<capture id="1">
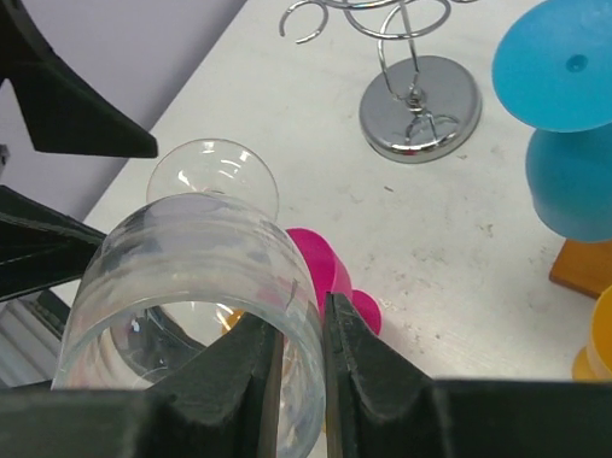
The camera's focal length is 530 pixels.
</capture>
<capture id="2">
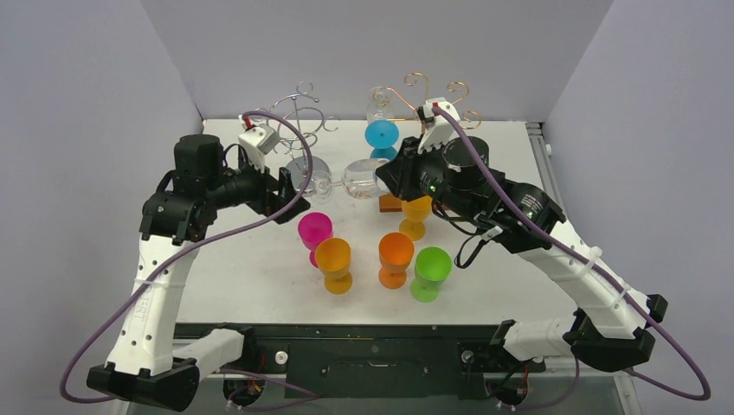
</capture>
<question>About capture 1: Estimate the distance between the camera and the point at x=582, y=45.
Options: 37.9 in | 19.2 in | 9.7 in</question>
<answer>9.7 in</answer>
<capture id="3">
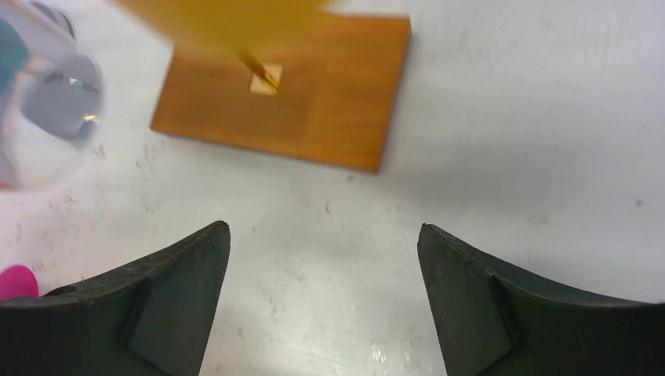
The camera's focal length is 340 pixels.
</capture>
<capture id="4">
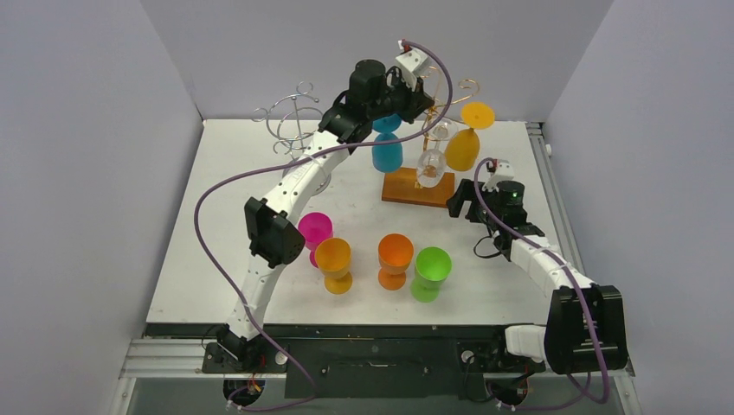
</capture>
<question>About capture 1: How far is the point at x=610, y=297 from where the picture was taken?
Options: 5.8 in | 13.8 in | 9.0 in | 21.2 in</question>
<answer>13.8 in</answer>
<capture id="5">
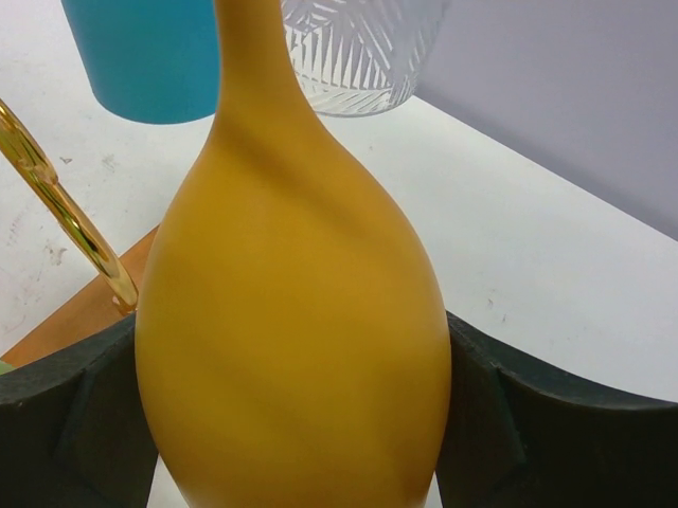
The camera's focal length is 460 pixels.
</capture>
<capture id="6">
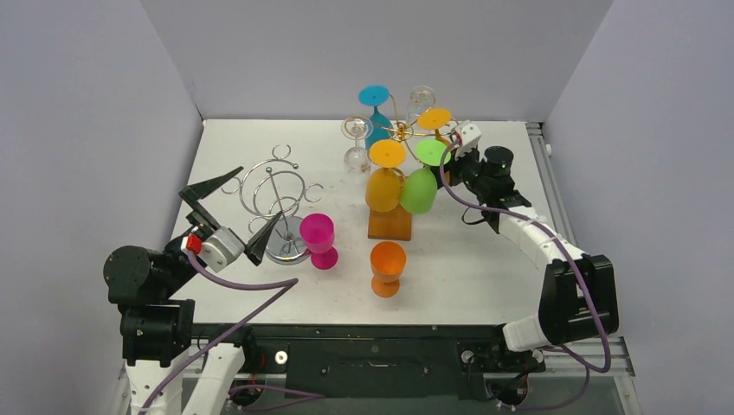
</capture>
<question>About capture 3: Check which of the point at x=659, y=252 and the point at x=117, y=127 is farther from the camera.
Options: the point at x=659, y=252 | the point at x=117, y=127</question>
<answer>the point at x=117, y=127</answer>
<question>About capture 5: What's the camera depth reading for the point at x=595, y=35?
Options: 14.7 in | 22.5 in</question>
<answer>14.7 in</answer>
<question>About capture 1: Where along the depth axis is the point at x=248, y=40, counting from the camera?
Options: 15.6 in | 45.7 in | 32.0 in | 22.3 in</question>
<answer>32.0 in</answer>
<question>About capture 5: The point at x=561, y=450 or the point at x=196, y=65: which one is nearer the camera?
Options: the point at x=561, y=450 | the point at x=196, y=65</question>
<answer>the point at x=561, y=450</answer>
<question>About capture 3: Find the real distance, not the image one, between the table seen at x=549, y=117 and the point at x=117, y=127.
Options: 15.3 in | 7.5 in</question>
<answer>15.3 in</answer>
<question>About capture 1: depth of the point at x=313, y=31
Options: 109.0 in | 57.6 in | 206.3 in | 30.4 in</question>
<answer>30.4 in</answer>
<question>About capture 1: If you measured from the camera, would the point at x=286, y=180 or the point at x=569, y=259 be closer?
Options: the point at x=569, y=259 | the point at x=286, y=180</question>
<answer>the point at x=569, y=259</answer>
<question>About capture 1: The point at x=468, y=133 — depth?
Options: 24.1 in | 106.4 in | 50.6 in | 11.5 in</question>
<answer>24.1 in</answer>
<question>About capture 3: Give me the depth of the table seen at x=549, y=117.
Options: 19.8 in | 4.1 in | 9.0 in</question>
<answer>9.0 in</answer>
